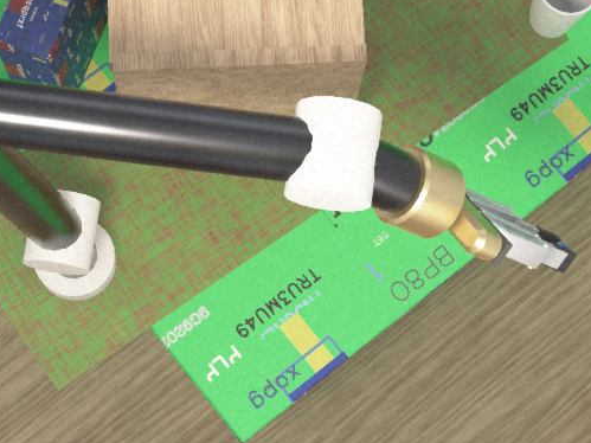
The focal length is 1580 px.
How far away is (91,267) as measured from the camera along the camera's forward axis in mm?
1671

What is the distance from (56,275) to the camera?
5.510 feet

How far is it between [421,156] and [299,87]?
28.5cm

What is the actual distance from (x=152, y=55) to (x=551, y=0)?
57.9cm

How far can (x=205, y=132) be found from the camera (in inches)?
45.62

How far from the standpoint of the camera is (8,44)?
5.120 ft

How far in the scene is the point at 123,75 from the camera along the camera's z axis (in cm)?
142.3

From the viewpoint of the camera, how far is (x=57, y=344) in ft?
5.575

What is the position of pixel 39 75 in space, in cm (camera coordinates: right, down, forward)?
(-26.2, -15.0, 162.8)

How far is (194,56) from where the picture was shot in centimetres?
141.5

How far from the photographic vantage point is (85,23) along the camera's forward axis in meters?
1.670

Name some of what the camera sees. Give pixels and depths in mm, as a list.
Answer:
- box (57, 1): 1572 mm

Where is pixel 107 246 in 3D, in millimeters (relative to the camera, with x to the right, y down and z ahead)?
(-201, 27, 1688)
